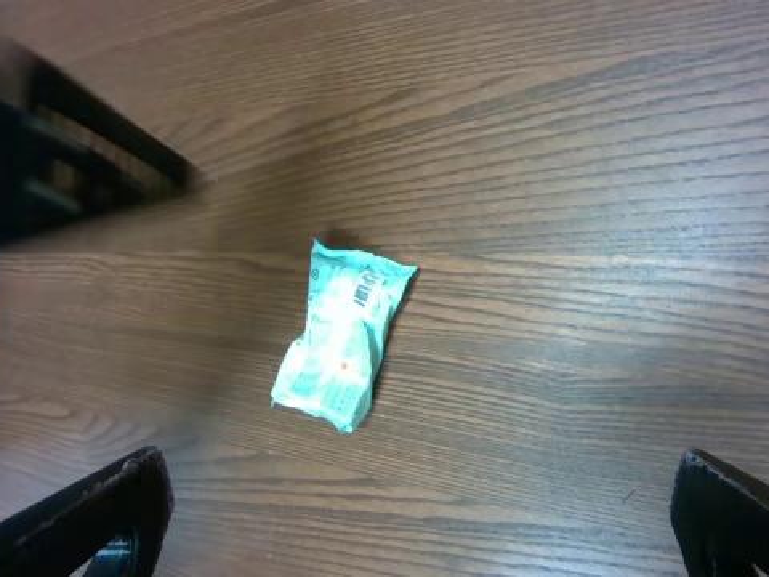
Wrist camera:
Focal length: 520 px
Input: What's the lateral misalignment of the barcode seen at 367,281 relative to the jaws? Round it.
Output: 0.04 m to the left, approximately.
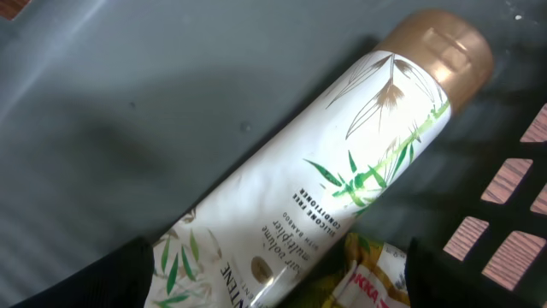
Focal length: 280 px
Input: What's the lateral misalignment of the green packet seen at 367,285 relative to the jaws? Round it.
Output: 0.04 m to the right, approximately.
